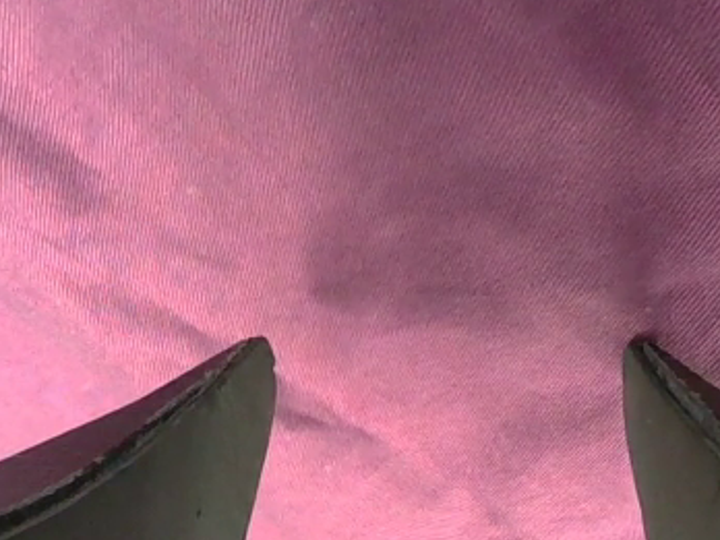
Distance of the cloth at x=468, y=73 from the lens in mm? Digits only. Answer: 116
